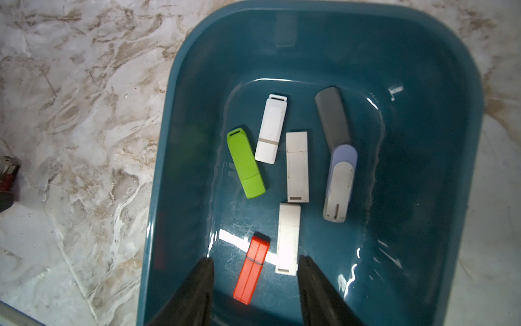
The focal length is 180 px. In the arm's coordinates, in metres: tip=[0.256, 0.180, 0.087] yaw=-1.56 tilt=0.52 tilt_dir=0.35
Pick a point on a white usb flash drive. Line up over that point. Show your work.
White usb flash drive: at (275, 106)
Spot straight below the gripper: (272, 224)
Gap right in the image: about 0.004 m
Gap up in the image: about 0.096 m
Image right, in the arm's axes = (cos(yaw), sin(yaw)) = (cos(-1.56), sin(-1.56)) = (0.011, -1.000)
Image up, in the arm's axes = (-sin(yaw), cos(yaw)) = (1.000, 0.011)
Move = gap right * image right + gap up * image up = 0.004 * (0.011, -1.000) + 0.096 * (1.000, 0.011) = (0.096, -0.003) m
New position = tip + move = (0.256, 0.180) + (0.096, -0.003) = (0.352, 0.177) m
Distance to move = sqrt(0.096^2 + (-0.003)^2) = 0.096 m
Lined up to begin with (within 0.02 m)? 0.096 >= 0.02, so no
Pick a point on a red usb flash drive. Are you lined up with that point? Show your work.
Red usb flash drive: at (259, 246)
Spot straight below the gripper: (272, 224)
Gap right in the image: about -0.010 m
Gap up in the image: about -0.017 m
Image right, in the arm's axes = (cos(yaw), sin(yaw)) = (cos(-1.56), sin(-1.56)) = (0.011, -1.000)
Image up, in the arm's axes = (-sin(yaw), cos(yaw)) = (1.000, 0.011)
Move = gap right * image right + gap up * image up = -0.010 * (0.011, -1.000) + (-0.017) * (1.000, 0.011) = (-0.017, 0.010) m
New position = tip + move = (0.256, 0.180) + (-0.017, 0.010) = (0.239, 0.190) m
Distance to move = sqrt((-0.017)^2 + 0.010^2) = 0.01972 m
Lined up (within 0.02 m)? 0.01972 < 0.02, so yes
